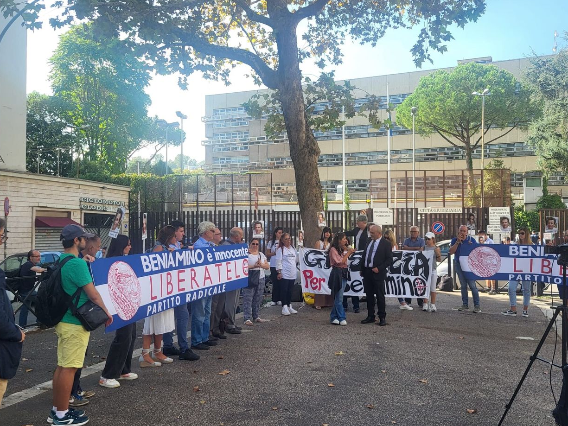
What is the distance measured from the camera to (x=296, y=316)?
1071 centimetres

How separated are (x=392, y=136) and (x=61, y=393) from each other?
178ft

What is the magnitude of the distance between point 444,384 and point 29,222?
20844 mm

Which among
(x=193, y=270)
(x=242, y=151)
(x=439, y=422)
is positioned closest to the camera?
(x=439, y=422)

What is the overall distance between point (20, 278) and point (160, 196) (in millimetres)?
23102

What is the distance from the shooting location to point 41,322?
195 inches

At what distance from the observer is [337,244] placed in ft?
34.4

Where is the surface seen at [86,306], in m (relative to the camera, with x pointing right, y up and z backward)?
(-1.90, -0.90, -4.85)

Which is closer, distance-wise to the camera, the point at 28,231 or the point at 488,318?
the point at 488,318

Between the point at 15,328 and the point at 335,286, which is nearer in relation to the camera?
the point at 15,328

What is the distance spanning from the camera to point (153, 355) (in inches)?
279

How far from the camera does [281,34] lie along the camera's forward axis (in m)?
13.2

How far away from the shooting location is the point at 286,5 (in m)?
13.3

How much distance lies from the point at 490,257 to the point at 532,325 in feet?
5.93

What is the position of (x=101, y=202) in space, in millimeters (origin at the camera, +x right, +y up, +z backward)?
(-9800, 575, -27048)

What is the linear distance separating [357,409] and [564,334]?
86.1 inches

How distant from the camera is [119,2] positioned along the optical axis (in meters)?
11.6

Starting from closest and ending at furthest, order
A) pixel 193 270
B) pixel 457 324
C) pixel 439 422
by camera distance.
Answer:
pixel 439 422 → pixel 193 270 → pixel 457 324

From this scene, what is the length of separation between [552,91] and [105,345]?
39.7 m

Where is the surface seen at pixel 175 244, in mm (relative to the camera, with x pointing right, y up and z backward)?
(-1672, -487, -7736)

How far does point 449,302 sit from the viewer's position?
12.7m

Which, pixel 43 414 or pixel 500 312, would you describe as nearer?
pixel 43 414

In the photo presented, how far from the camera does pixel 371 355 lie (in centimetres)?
723
